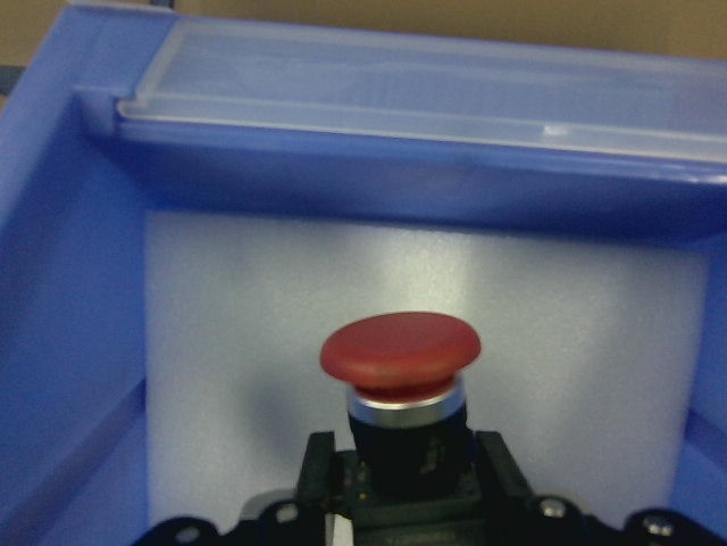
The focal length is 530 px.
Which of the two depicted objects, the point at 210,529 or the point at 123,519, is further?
the point at 123,519

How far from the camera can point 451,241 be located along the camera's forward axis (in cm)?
16.6

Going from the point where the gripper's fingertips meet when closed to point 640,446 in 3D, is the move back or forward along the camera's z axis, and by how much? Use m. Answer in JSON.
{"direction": "forward", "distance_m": 0.020}

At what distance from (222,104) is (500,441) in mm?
114

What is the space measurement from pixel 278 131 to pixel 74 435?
0.286 feet

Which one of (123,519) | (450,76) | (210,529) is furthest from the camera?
(123,519)

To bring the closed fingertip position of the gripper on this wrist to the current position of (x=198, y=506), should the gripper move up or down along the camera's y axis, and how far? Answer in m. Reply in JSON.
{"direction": "down", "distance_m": 0.022}

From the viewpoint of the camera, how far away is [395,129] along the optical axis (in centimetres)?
12.1

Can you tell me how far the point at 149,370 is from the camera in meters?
0.17

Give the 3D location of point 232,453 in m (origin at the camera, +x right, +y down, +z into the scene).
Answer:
(-0.045, 0.060, 0.176)

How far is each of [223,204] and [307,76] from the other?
4.8 centimetres

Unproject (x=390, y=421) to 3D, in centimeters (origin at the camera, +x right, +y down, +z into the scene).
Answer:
(0.6, 3.7, 13.0)

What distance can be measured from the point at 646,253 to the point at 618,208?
3.2 cm

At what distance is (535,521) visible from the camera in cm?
11.0

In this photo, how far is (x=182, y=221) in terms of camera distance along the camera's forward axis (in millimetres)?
161

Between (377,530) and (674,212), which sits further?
(674,212)

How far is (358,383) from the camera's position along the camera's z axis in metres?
0.13

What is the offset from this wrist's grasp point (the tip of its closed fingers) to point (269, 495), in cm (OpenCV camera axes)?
(-4.4, 1.8, 2.0)

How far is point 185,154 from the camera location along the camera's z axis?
12.5cm

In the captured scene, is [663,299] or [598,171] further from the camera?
[663,299]

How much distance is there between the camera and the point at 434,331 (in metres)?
0.14

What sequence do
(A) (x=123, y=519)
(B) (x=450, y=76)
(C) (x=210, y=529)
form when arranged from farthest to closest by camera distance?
(A) (x=123, y=519) → (B) (x=450, y=76) → (C) (x=210, y=529)

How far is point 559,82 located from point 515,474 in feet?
0.33

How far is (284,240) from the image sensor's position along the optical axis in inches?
6.45

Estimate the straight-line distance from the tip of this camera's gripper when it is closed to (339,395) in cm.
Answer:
3.0

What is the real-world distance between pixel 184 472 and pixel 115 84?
124 millimetres

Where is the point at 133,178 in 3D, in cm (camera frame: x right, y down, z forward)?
(-6.1, -2.5, 13.9)
